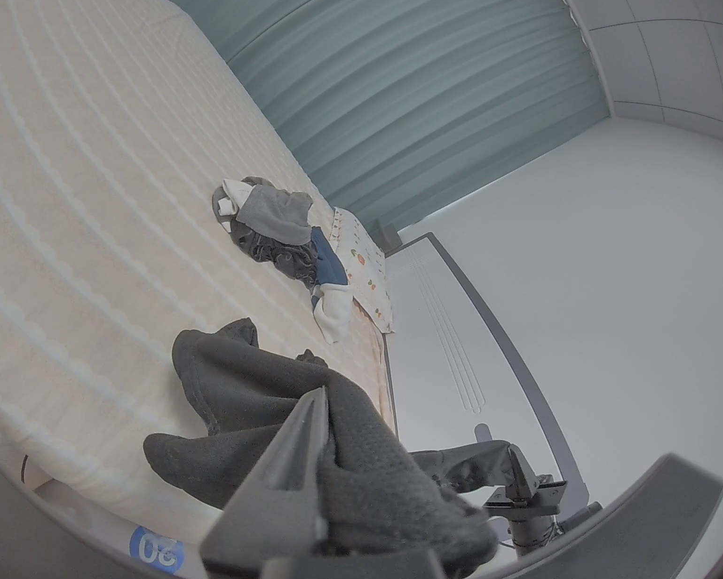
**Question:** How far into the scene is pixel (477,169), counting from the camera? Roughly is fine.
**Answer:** 1.6 metres

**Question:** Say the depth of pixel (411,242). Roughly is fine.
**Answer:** 1.6 metres

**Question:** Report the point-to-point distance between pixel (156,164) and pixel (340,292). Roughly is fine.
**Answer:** 0.5 metres

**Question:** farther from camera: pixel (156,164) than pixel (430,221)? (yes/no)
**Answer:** no

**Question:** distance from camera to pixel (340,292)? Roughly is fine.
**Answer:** 0.6 metres

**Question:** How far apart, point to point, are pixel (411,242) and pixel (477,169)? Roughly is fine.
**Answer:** 0.8 metres

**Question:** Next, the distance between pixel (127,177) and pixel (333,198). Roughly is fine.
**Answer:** 1.5 metres

